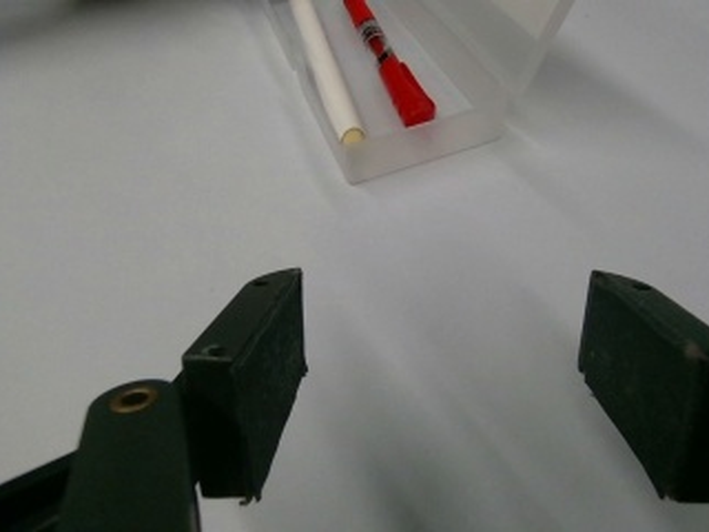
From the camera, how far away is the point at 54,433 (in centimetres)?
14.4

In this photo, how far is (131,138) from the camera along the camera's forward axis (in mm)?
223

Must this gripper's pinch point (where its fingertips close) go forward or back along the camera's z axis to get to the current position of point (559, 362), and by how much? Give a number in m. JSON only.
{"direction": "forward", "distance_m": 0.024}

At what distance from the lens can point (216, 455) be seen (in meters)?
0.071

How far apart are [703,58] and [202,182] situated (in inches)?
9.19

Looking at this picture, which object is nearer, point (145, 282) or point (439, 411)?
point (439, 411)

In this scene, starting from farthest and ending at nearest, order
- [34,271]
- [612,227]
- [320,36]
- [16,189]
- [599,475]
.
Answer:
[320,36] → [16,189] → [34,271] → [612,227] → [599,475]

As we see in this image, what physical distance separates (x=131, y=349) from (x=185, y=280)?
0.028 meters

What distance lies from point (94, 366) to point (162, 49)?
0.611ft

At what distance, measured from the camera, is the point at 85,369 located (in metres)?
0.156

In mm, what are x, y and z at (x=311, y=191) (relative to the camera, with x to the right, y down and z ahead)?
(-16, -29, 189)

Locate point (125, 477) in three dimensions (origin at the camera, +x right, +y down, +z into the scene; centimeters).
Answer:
(-2.5, 2.3, 5.5)

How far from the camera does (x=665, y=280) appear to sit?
14.6 centimetres

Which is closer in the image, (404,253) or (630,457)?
(630,457)

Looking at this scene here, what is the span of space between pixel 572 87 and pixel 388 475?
0.598 ft

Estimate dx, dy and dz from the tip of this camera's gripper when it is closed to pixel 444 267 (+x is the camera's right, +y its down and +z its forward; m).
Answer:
(0.012, -0.008, 0.049)

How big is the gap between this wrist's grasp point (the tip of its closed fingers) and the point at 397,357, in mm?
37

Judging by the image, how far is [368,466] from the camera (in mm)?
126

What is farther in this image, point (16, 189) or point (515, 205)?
point (16, 189)

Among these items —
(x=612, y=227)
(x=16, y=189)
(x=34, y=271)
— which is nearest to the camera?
(x=612, y=227)

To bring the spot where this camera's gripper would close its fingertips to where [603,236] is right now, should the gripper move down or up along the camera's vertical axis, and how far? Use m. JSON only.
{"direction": "up", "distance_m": 0.019}

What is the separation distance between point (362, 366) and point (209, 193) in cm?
9.8

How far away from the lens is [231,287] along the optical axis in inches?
6.57

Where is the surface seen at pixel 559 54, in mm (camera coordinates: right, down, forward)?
(99, -102, 224)

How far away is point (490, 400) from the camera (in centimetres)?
13.1

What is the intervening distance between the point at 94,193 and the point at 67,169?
24mm

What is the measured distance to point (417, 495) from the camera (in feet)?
0.393
